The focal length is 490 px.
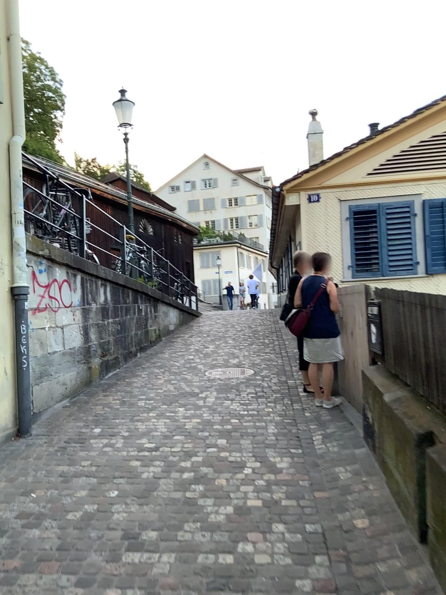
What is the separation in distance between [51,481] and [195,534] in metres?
1.27

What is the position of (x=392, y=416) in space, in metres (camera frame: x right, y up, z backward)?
(0.98, -0.72, -2.83)

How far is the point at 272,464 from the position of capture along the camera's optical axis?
143 inches

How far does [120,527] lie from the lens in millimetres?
2803

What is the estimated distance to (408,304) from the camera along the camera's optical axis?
288 cm

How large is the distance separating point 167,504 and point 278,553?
32.5 inches

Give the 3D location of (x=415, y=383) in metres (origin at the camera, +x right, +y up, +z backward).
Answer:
(1.13, -0.54, -2.88)

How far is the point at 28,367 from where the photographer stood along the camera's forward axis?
184 inches

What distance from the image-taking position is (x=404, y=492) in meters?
2.64

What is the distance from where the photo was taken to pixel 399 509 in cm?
277

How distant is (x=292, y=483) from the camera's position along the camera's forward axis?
10.8 ft

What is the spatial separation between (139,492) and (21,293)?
7.44 ft

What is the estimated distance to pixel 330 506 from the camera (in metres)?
2.94

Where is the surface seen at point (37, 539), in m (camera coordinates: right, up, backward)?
(-1.01, -1.35, -2.69)

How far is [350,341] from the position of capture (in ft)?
14.8
